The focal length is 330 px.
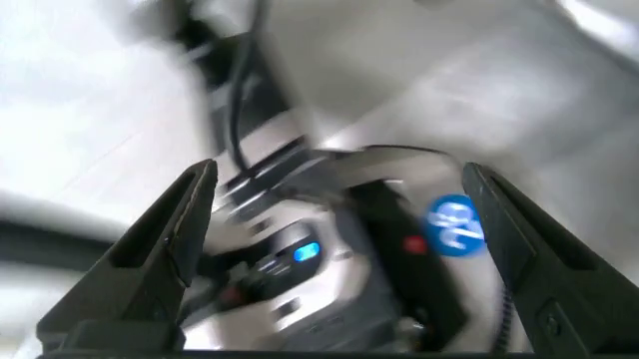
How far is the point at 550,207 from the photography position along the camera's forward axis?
67.4 centimetres
